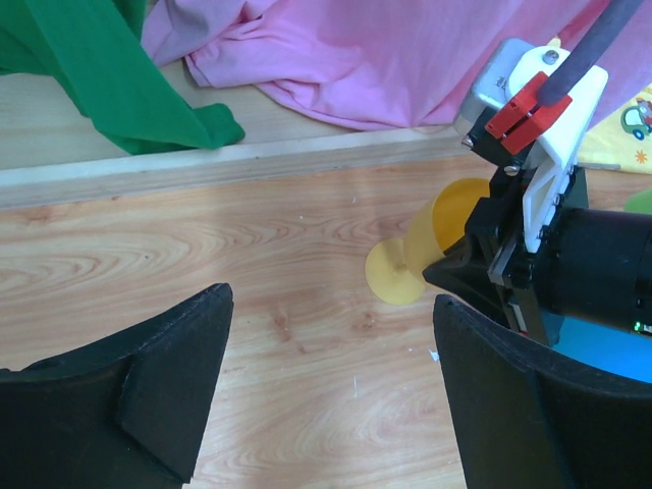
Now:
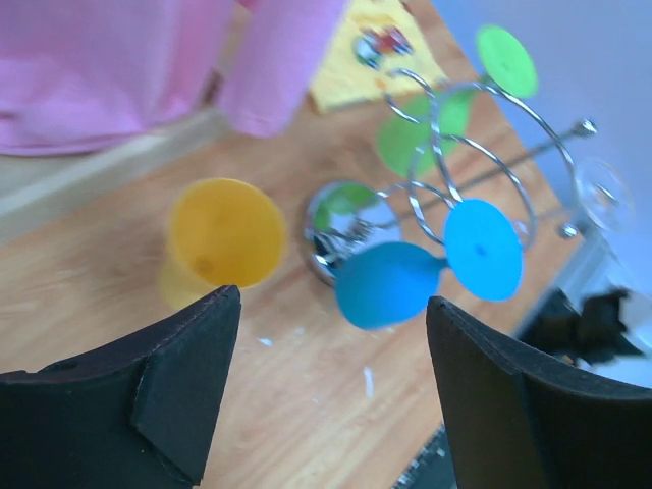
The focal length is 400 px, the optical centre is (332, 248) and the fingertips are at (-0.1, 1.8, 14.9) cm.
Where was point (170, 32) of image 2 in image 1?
[487, 42]
